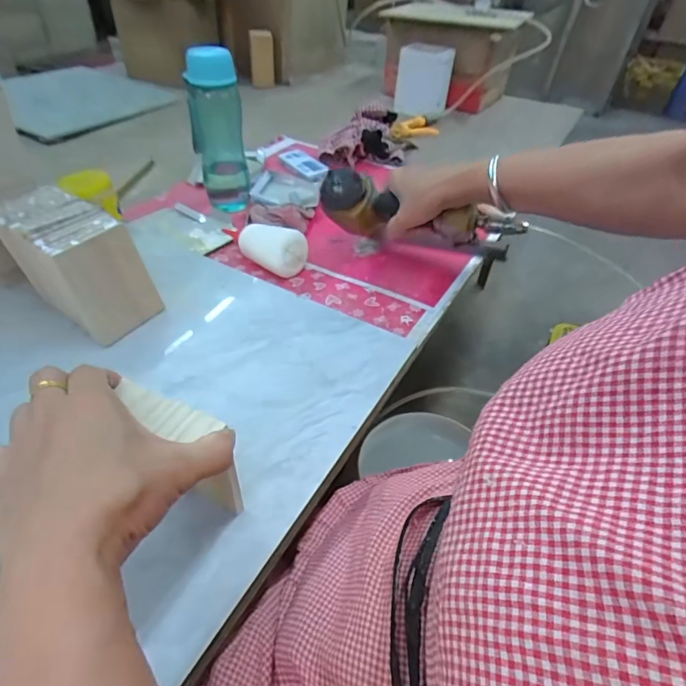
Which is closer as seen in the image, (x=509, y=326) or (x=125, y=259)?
(x=125, y=259)

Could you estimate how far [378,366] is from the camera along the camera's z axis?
1.644 ft

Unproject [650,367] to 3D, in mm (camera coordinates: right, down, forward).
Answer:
(116, 9, 172)

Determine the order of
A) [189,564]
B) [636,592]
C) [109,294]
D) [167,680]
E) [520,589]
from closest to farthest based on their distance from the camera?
[636,592] → [520,589] → [167,680] → [189,564] → [109,294]

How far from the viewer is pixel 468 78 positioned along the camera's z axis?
3.873ft

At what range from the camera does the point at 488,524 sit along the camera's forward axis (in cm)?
16.9

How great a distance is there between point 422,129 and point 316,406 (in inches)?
34.89

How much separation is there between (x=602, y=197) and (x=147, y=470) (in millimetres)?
407

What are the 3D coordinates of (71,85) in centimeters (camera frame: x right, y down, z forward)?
(-64.3, -60.7, 107.6)

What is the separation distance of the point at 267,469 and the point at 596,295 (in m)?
1.514

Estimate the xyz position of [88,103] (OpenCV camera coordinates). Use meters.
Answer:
(-0.601, -0.563, 1.074)

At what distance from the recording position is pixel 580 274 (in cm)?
151.5

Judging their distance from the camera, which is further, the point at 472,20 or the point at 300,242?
the point at 472,20

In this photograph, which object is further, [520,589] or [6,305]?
[6,305]

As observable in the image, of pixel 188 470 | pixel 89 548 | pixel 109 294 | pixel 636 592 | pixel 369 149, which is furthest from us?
pixel 369 149

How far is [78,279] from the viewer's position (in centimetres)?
46.5

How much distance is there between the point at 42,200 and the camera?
1.715 feet

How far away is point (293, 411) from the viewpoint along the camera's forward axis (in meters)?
0.450

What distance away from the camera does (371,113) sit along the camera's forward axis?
1.014m

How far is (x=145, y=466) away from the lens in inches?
8.85

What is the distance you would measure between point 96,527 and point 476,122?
126.0 cm

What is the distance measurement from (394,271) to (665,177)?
0.342 meters

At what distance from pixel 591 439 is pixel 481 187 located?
393 mm
